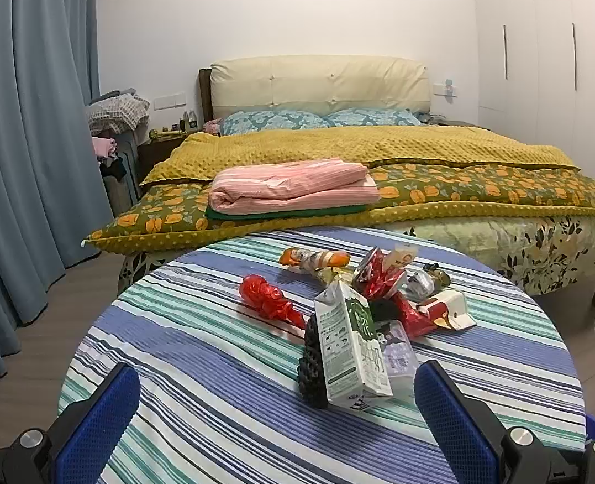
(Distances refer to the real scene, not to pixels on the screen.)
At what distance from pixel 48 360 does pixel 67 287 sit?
1.804 feet

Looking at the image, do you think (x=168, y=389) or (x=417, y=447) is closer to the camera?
(x=417, y=447)

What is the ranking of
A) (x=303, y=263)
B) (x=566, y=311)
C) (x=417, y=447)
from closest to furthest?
1. (x=417, y=447)
2. (x=303, y=263)
3. (x=566, y=311)

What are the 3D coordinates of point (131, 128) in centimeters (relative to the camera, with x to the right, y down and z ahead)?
(-113.4, -81.4, 206.3)

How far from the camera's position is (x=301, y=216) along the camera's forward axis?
69.5cm

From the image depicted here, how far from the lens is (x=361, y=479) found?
22.9cm

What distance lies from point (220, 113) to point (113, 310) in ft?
6.962

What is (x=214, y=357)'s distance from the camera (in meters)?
0.372

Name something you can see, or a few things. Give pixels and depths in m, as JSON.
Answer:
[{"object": "upright milk carton", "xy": [349, 352], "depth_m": 0.272}]

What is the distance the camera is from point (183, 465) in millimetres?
241

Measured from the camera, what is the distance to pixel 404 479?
225mm

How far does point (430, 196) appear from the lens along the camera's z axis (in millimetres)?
748

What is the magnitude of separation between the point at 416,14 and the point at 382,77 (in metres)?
0.780

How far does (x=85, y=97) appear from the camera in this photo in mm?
2079

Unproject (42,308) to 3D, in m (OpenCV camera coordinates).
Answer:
(-1.174, 0.279, 1.220)

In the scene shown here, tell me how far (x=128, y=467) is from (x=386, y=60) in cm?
277.4

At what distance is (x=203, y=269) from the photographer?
0.561 metres

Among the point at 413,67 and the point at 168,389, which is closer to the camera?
the point at 168,389
